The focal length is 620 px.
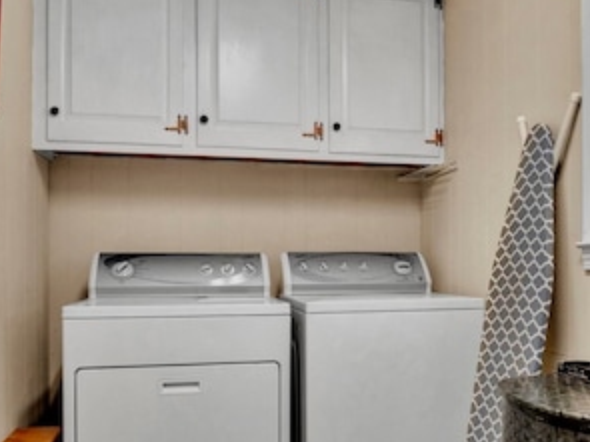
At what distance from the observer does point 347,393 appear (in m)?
2.40

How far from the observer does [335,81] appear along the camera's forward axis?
3003 mm

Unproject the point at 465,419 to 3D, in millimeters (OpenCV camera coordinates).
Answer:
(709, 824, 2464)

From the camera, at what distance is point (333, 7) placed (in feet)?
9.90

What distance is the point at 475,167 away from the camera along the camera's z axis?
274cm

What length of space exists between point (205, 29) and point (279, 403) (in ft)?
5.48

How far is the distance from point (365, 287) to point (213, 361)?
3.27ft

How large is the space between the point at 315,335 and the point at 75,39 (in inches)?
64.0

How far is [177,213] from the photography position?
3176 millimetres

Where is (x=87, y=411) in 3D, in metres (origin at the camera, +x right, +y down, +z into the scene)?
(-0.74, 0.69, 2.27)

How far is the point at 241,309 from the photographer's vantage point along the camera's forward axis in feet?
7.85

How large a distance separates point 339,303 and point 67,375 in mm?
1020

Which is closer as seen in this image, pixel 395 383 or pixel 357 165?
pixel 395 383

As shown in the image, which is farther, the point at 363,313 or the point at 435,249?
the point at 435,249

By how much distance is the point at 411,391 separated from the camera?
2.43 meters

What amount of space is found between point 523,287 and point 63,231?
84.2 inches

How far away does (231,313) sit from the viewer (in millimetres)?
2392

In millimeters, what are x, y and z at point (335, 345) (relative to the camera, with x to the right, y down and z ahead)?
(162, 489, 2399)

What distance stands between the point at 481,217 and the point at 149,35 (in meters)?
1.65

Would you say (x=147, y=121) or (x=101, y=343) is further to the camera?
(x=147, y=121)

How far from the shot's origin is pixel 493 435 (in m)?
2.06
